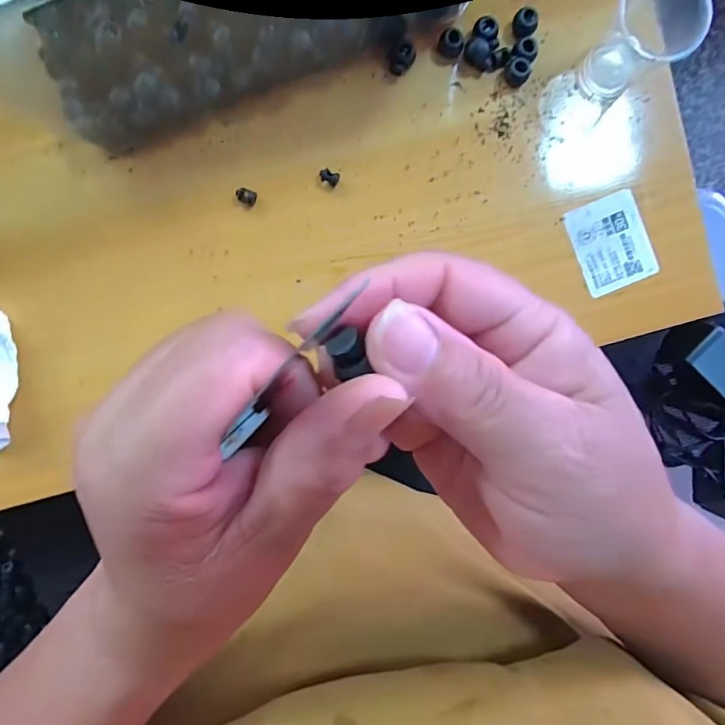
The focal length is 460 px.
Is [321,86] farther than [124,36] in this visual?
Yes

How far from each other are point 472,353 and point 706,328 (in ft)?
1.648

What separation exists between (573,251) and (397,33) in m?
0.178

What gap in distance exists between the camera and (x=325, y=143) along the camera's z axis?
0.986 ft

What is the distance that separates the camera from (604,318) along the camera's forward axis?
12.09 inches

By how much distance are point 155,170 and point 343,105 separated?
12.7 cm

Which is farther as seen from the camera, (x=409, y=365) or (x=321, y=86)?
(x=321, y=86)

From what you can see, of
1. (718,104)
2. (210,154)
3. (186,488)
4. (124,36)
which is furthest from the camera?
(718,104)

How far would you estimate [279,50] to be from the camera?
0.857ft

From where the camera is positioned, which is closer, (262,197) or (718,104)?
(262,197)

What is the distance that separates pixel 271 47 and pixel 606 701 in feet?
1.128

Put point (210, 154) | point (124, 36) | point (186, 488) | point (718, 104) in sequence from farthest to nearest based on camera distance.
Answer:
point (718, 104) > point (210, 154) > point (124, 36) > point (186, 488)

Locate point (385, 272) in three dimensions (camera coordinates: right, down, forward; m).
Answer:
(0.006, -0.022, 0.115)

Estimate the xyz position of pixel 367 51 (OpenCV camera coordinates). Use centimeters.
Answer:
(0.3, -19.6, 29.3)

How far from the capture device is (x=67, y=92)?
0.269m

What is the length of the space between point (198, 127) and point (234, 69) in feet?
0.147

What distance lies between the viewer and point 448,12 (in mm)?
297

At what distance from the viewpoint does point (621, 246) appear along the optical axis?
307 mm

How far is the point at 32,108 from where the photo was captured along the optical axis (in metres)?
0.283

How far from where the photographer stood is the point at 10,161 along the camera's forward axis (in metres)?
0.293

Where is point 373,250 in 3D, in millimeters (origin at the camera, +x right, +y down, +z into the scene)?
(7, -73, 304)

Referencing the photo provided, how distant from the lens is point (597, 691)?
0.176 metres
